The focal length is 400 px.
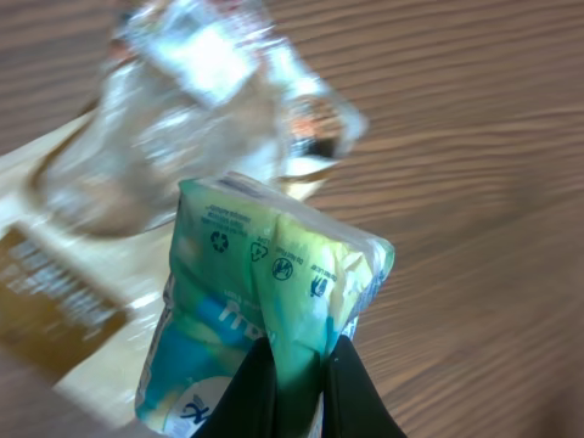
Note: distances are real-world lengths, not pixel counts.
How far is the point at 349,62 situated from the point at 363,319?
0.174m

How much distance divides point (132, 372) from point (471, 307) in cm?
24.1

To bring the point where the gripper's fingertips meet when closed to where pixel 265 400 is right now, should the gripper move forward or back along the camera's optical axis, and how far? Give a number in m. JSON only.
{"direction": "back", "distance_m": 0.030}

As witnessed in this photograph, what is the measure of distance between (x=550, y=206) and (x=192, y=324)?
1.112ft

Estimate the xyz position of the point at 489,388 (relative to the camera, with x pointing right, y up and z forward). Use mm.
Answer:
(153, -131, 307)

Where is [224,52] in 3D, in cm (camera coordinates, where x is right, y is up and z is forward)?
(-3.5, 8.5, 20.2)

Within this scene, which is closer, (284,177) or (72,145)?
(72,145)

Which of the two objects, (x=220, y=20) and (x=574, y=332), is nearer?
(x=220, y=20)

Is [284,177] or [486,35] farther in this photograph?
[486,35]

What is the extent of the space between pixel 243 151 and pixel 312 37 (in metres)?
0.100

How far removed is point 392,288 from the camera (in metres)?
0.278

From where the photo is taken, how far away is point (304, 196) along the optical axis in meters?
0.248

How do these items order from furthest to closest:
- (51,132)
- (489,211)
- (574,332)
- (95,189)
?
(574,332)
(489,211)
(51,132)
(95,189)

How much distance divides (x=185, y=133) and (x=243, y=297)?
0.429 feet

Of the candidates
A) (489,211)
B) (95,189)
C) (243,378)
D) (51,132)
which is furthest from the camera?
(489,211)

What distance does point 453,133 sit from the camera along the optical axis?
0.297 m

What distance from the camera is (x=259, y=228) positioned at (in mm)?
85

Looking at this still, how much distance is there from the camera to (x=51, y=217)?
17.5cm

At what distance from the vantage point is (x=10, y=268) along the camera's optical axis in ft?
0.588

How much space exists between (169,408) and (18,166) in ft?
0.514

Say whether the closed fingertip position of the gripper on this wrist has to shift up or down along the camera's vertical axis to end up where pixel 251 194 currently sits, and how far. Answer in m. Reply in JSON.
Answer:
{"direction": "up", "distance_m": 0.040}

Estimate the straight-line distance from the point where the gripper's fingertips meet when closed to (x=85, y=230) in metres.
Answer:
0.128

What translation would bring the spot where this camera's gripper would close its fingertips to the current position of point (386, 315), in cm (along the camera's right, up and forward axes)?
(6.8, -3.3, 18.1)

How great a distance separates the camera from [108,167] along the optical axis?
0.185 metres

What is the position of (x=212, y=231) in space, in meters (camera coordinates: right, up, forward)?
(-0.018, -0.003, 0.089)

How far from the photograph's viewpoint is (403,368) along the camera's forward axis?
280mm

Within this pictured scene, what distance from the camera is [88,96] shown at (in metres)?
0.212
